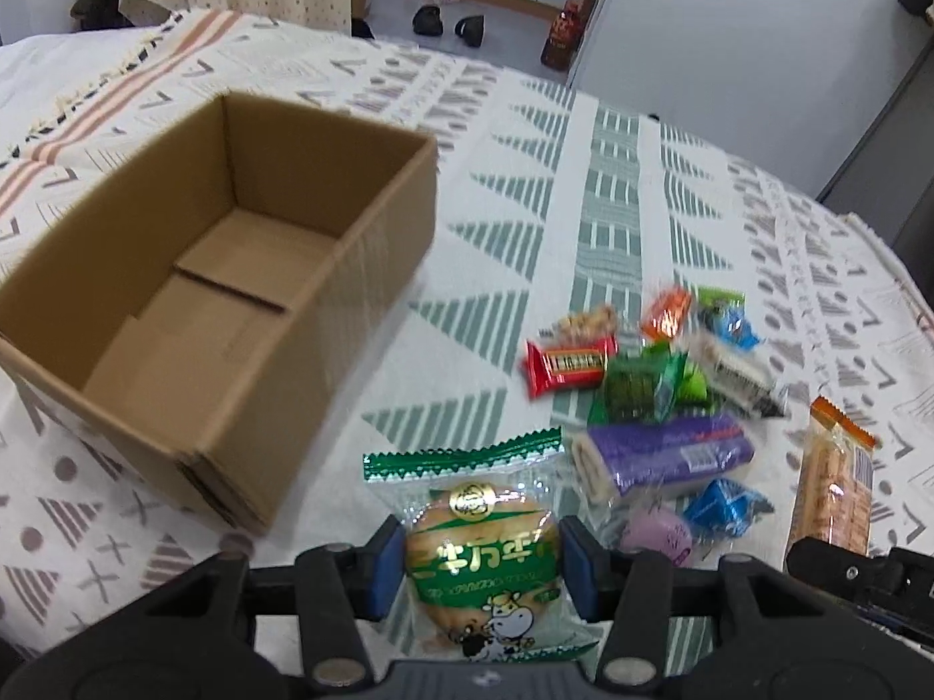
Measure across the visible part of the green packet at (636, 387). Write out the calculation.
True size ≈ 4.3 cm
Edges: (604, 377), (676, 399)
Size in the image = √((676 − 604)² + (399 − 377)²) = 75 px
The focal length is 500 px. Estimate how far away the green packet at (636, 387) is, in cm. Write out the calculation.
Depth = focal length × true size / size in the image = 500 × 4.3 / 75 = 28.7 cm
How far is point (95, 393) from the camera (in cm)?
21.9
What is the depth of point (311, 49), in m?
0.487
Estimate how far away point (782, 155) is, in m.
1.279
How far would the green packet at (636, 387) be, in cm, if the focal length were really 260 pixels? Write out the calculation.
Depth = focal length × true size / size in the image = 260 × 4.3 / 75 = 14.9 cm
